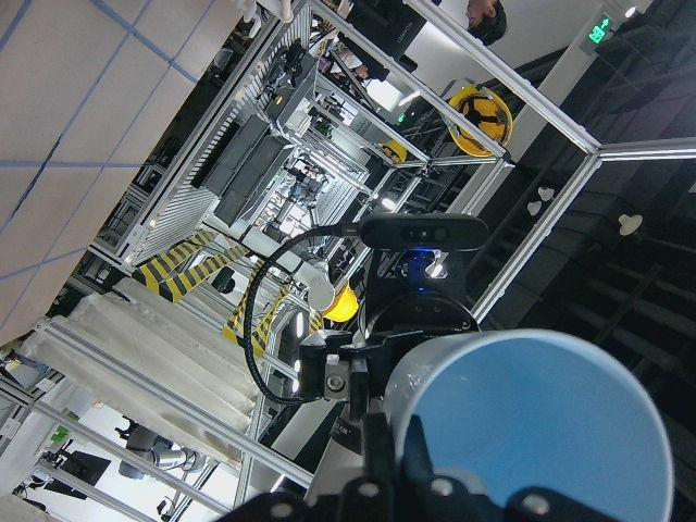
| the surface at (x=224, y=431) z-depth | 155.5 cm |
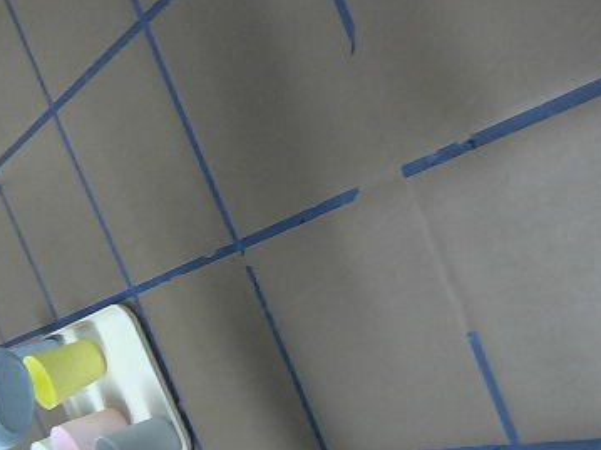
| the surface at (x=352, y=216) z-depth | 66.0 cm |
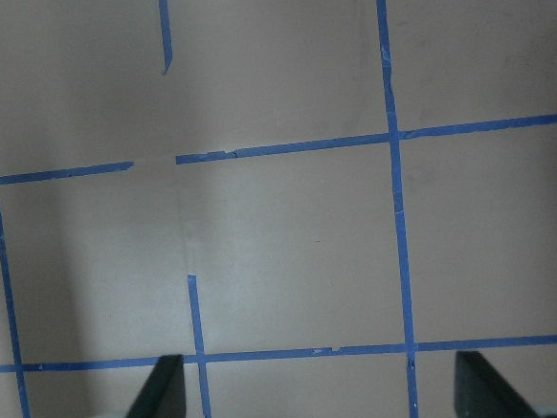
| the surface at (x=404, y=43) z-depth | 47.9 cm |
